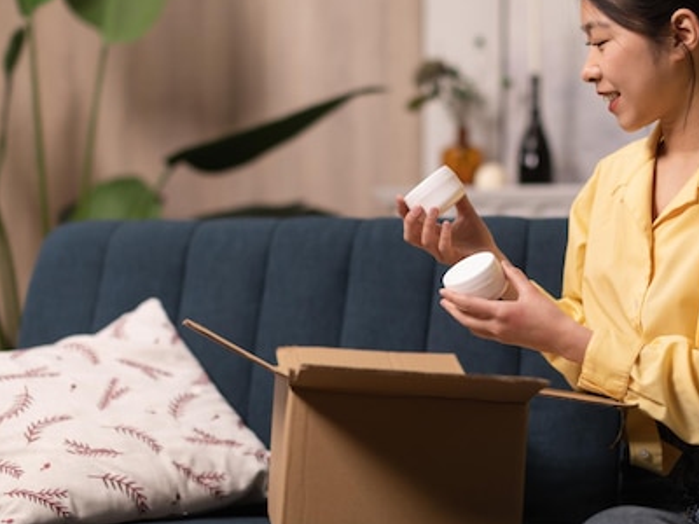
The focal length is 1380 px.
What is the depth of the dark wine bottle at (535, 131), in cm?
404.3
